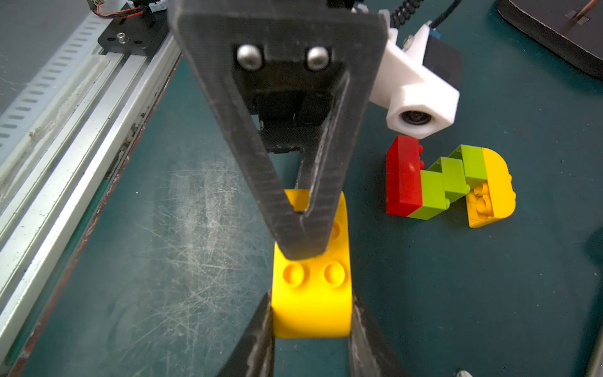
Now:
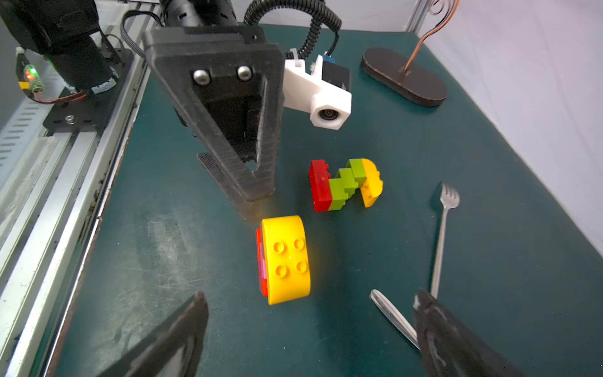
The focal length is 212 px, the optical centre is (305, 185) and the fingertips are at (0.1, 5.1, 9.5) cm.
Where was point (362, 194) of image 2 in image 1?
[468, 205]
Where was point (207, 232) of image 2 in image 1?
[235, 205]
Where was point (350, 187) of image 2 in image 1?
[455, 191]
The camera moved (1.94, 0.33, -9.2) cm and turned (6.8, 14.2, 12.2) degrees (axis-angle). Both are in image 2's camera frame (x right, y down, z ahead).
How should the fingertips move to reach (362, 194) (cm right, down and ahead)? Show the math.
Same point in image 1: (468, 205)
Lens distortion: small
Corrected for the turn = (468, 205) rotated by (-6.8, -14.2, -12.2) degrees = (401, 201)
Disparity in x = 401 - 362 = 39 px
Pixels from centre = 401 - 305 = 96 px
Depth = (focal length * move right - pixels from centre * move ahead) / disparity = (212 * 1.94 - 96 * (-9.2)) / 39 = (411.28 - (-883.2)) / 39 = 1294.48 / 39 = 33.2 cm
Right of the camera = (x - centre x) * depth / focal length = (362 - 305) * 33.2 / 212 = 8.9 cm
Down from the camera = (y - centre y) * depth / focal length = (194 - 185) * 33.2 / 212 = 1.4 cm
From the fingertips = (right, down, depth) - fingertips = (8.9, 1.4, 33.2) - (0.1, 5.1, 9.5) = (8.8, -3.7, 23.7) cm
Between the fingers? no
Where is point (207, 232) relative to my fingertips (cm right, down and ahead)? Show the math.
Same point in image 1: (235, 205)
Lens distortion: small
Corrected for the turn = (235, 205) rotated by (-6.8, -14.2, -12.2) degrees = (178, 258)
Disparity in x = 178 - 207 = -29 px
Pixels from centre = 178 - 305 = -127 px
Depth = (focal length * move right - pixels from centre * move ahead) / disparity = (212 * 1.94 - (-127) * (-9.2)) / (-29) = (411.28 - 1168.4) / (-29) = -757.12 / (-29) = 26.1 cm
Right of the camera ≈ -12.2 cm
Down from the camera ≈ 5.5 cm
From the fingertips = (right, down, depth) - fingertips = (-12.2, 5.5, 26.1) - (0.1, 5.1, 9.5) = (-12.3, 0.4, 16.6) cm
Between the fingers? no
